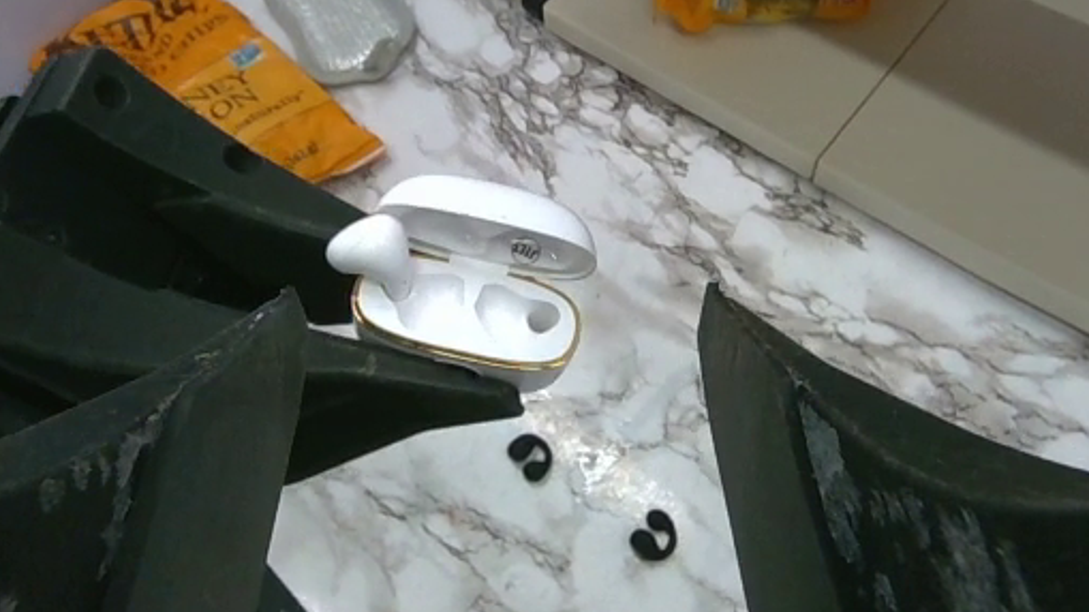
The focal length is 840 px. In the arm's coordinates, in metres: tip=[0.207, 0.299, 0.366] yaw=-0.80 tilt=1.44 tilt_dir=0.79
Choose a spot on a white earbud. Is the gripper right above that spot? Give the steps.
White earbud: at (369, 247)
Where the gripper would land: (617, 597)
Gap right in the picture ≈ -0.034 m
Gap up in the picture ≈ 0.030 m
Picture right, in the arm's axes = (cos(yaw), sin(yaw)) = (cos(-0.80), sin(-0.80)) = (0.697, -0.717)
Picture up, in the arm's axes = (-sin(yaw), cos(yaw)) = (0.717, 0.697)
Move = gap right * picture right + gap up * picture up = -0.034 * (0.697, -0.717) + 0.030 * (0.717, 0.697) = (-0.002, 0.045) m
Target = tip + move = (0.207, 0.299) + (-0.002, 0.045) = (0.205, 0.344) m
Distance to move = sqrt((-0.002)^2 + 0.045^2) = 0.045 m
Lined up (within 0.02 m)? 0.045 >= 0.02, so no
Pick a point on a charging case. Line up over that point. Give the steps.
Charging case: at (482, 311)
Where the gripper would land: (617, 597)
Gap right in the picture ≈ -0.012 m
Gap up in the picture ≈ 0.022 m
Picture right, in the arm's axes = (cos(yaw), sin(yaw)) = (cos(-0.80), sin(-0.80)) = (0.697, -0.717)
Picture up, in the arm's axes = (-sin(yaw), cos(yaw)) = (0.717, 0.697)
Move = gap right * picture right + gap up * picture up = -0.012 * (0.697, -0.717) + 0.022 * (0.717, 0.697) = (0.007, 0.024) m
Target = tip + move = (0.207, 0.299) + (0.007, 0.024) = (0.214, 0.323) m
Distance to move = sqrt(0.007^2 + 0.024^2) = 0.025 m
Lined up before the move (within 0.02 m)? 0.025 >= 0.02, so no
